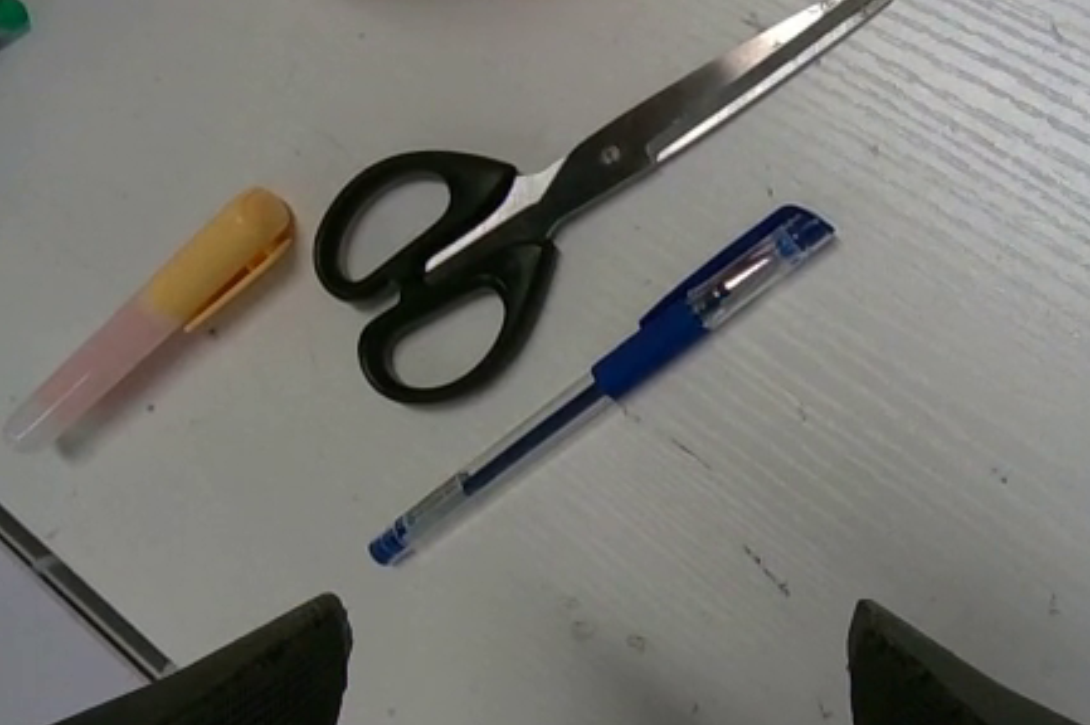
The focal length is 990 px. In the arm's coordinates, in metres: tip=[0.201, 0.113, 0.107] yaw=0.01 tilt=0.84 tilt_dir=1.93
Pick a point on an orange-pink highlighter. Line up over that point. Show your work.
Orange-pink highlighter: pixel (147, 320)
Going straight down, the gripper lands at: (754, 538)
Offset right in the image ≈ -0.171 m
Offset up in the image ≈ 0.055 m
Image right, in the arm's axes = (cos(yaw), sin(yaw)) = (cos(0.01), sin(0.01)) = (1.000, 0.010)
Image up, in the arm's axes = (-sin(yaw), cos(yaw)) = (-0.010, 1.000)
Move = offset right * image right + offset up * image up = -0.171 * (1.000, 0.010) + 0.055 * (-0.010, 1.000) = (-0.172, 0.053) m
Target = tip + move = (0.201, 0.113) + (-0.172, 0.053) = (0.029, 0.166) m
Distance to move = sqrt((-0.172)^2 + 0.053^2) = 0.180 m
Lined up before the move (within 0.02 m)? 0.180 >= 0.02, so no
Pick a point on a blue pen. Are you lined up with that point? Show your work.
Blue pen: pixel (600, 383)
Going straight down, the gripper lands at: (754, 538)
Offset right in the image ≈ -0.037 m
Offset up in the image ≈ 0.037 m
Image right, in the arm's axes = (cos(yaw), sin(yaw)) = (cos(0.01), sin(0.01)) = (1.000, 0.010)
Image up, in the arm's axes = (-sin(yaw), cos(yaw)) = (-0.010, 1.000)
Move = offset right * image right + offset up * image up = -0.037 * (1.000, 0.010) + 0.037 * (-0.010, 1.000) = (-0.037, 0.037) m
Target = tip + move = (0.201, 0.113) + (-0.037, 0.037) = (0.164, 0.150) m
Distance to move = sqrt((-0.037)^2 + 0.037^2) = 0.052 m
Lined up (within 0.02 m)? 0.052 >= 0.02, so no
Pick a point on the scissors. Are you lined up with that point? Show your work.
Scissors: pixel (492, 225)
Going straight down, the gripper lands at: (754, 538)
Offset right in the image ≈ -0.067 m
Offset up in the image ≈ 0.077 m
Image right, in the arm's axes = (cos(yaw), sin(yaw)) = (cos(0.01), sin(0.01)) = (1.000, 0.010)
Image up, in the arm's axes = (-sin(yaw), cos(yaw)) = (-0.010, 1.000)
Move = offset right * image right + offset up * image up = -0.067 * (1.000, 0.010) + 0.077 * (-0.010, 1.000) = (-0.068, 0.076) m
Target = tip + move = (0.201, 0.113) + (-0.068, 0.076) = (0.133, 0.189) m
Distance to move = sqrt((-0.068)^2 + 0.076^2) = 0.102 m
Lined up (within 0.02 m)? 0.102 >= 0.02, so no
